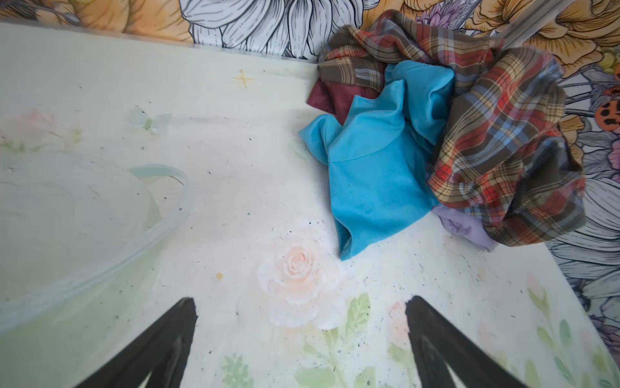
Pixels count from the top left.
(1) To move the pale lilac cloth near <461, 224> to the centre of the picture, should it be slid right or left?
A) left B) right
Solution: A)
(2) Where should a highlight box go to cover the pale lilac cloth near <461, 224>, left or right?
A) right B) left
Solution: A)
